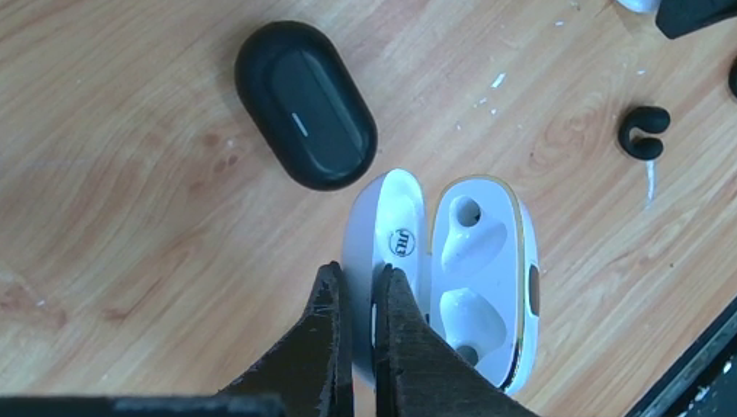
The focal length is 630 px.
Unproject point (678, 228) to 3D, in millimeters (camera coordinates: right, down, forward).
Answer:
(167, 11, 338)

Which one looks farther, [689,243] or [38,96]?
[689,243]

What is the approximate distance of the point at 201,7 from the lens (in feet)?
0.742

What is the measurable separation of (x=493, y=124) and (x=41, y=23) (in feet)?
0.597

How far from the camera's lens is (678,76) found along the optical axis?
1.017 ft

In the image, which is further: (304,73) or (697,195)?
(697,195)

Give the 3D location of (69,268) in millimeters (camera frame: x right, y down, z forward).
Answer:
(-112, 22, 235)

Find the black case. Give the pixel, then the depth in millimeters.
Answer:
(305, 122), 227 millimeters

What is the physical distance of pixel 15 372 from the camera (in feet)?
0.782

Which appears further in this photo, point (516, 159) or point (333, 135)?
point (516, 159)

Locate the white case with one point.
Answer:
(478, 279)

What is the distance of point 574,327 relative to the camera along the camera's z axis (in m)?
0.332

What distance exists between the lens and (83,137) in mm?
224

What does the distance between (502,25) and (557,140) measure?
0.203ft

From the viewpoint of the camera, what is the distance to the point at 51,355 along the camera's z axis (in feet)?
0.792

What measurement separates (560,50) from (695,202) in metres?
0.126

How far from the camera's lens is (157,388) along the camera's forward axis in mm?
260

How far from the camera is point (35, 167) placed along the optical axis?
0.222 metres

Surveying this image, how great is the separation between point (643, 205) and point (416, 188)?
0.217 meters
